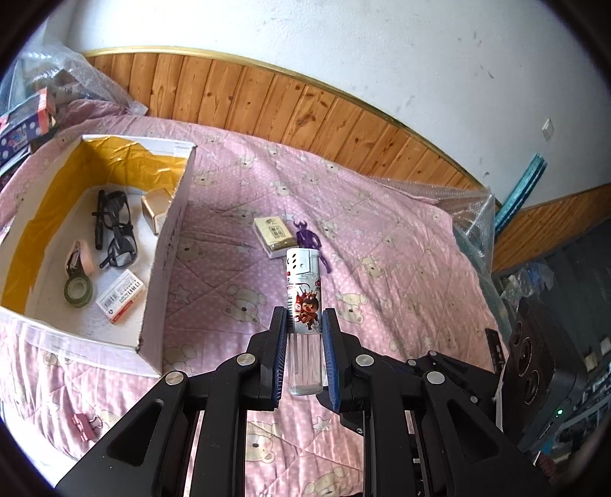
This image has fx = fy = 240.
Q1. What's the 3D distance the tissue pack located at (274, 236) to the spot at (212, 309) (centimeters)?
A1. It's about 15.5 cm.

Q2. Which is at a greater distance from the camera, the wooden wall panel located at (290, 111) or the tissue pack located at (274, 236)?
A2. The wooden wall panel, it's more distant.

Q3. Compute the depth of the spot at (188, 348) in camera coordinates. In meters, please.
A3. About 0.246 m from the camera.

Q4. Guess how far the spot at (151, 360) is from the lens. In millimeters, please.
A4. It's roughly 159 mm from the lens.

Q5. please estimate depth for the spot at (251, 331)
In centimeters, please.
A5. It's 29.2 cm away.

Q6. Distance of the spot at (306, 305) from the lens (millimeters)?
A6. Its depth is about 120 mm.

